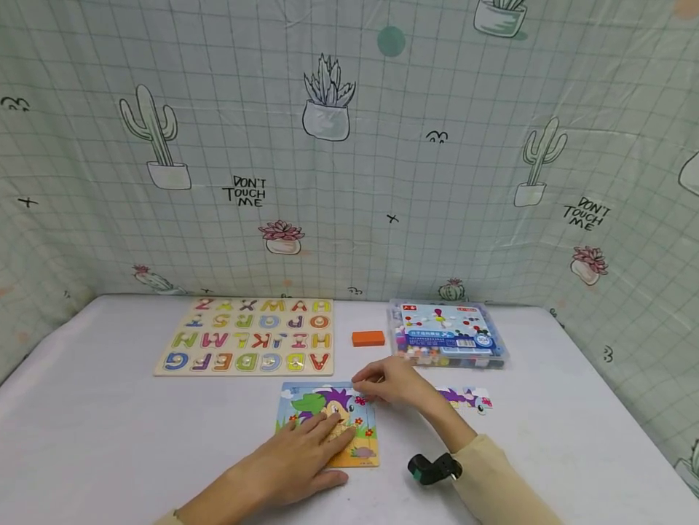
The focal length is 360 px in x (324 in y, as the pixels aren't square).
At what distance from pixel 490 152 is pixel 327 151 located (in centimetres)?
26.6

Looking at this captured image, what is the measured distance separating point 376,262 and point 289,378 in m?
0.287

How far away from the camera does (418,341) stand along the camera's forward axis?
2.127 feet

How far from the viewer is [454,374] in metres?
0.633

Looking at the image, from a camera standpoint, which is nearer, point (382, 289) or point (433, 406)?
point (433, 406)

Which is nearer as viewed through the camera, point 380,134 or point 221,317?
point 380,134

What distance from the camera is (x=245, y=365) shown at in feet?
2.017

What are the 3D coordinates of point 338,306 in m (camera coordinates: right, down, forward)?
(-0.023, 0.107, 0.779)

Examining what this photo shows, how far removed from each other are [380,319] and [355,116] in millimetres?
434

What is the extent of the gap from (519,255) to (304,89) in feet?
1.737

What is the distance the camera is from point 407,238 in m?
0.672

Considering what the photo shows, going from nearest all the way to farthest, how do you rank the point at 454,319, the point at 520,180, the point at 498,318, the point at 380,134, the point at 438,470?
the point at 438,470, the point at 380,134, the point at 520,180, the point at 454,319, the point at 498,318

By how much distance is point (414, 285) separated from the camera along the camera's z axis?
749 mm

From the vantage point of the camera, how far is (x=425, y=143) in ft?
1.832

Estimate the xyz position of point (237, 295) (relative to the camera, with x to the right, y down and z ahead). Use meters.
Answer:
(-0.239, 0.079, 0.768)

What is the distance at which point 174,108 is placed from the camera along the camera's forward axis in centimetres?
51.1

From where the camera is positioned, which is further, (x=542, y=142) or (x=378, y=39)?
(x=542, y=142)

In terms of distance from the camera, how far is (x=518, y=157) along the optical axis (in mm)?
581

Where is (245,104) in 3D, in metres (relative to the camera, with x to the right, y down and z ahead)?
(-0.150, -0.254, 0.520)

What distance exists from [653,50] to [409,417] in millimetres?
687

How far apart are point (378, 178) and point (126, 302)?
57.6 centimetres

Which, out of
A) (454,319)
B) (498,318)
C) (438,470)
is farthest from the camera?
(498,318)

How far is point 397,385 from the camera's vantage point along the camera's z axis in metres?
0.492
